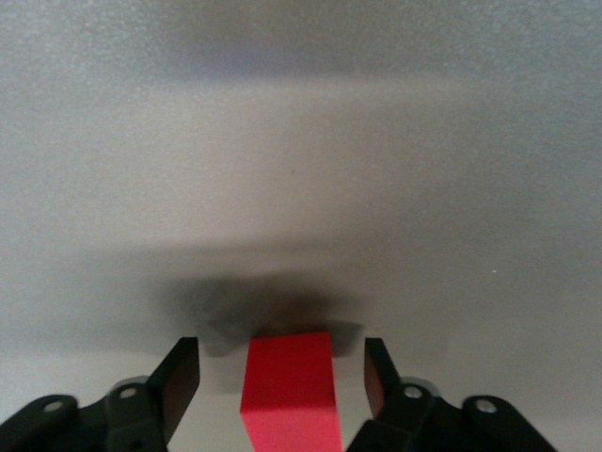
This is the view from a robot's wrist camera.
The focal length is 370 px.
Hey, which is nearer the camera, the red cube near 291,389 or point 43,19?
Pretty sure it's point 43,19.
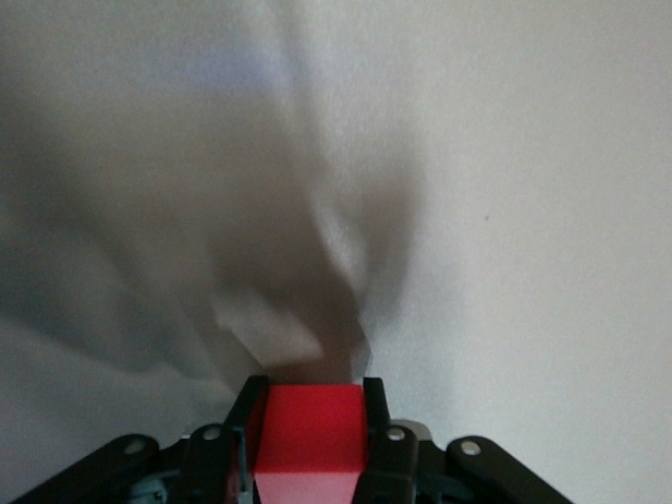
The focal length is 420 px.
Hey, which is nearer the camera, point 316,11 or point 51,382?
Pretty sure it's point 316,11.
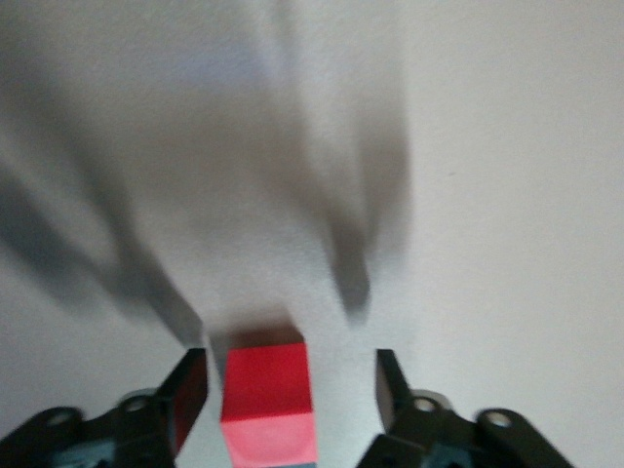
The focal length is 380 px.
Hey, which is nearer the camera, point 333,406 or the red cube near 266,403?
Pretty sure it's the red cube near 266,403.
